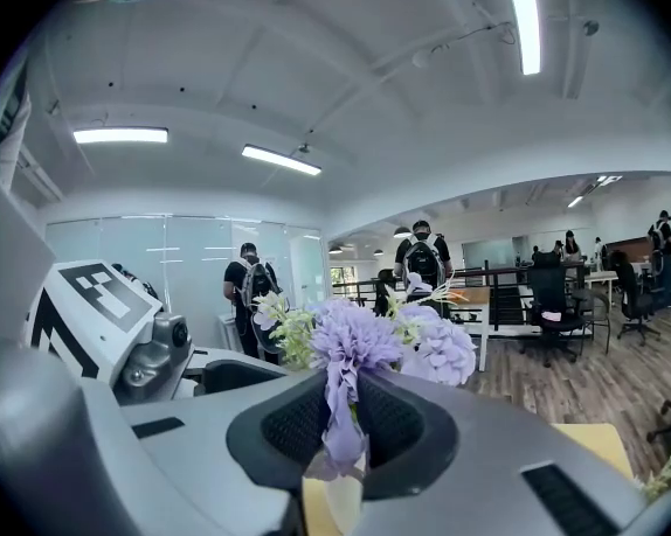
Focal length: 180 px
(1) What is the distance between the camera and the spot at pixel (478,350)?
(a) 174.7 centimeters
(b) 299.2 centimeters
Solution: (a) 174.7 centimeters
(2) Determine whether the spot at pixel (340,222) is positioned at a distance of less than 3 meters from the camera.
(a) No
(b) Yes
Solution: (a) No
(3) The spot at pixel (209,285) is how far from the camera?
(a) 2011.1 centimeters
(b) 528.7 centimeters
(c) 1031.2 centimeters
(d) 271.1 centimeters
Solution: (d) 271.1 centimeters
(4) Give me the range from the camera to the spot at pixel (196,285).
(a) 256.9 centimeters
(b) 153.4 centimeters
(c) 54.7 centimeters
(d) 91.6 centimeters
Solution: (a) 256.9 centimeters
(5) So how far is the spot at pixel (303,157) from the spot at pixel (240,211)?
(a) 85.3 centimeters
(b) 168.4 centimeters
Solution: (b) 168.4 centimeters
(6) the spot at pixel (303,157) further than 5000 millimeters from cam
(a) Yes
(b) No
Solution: (b) No
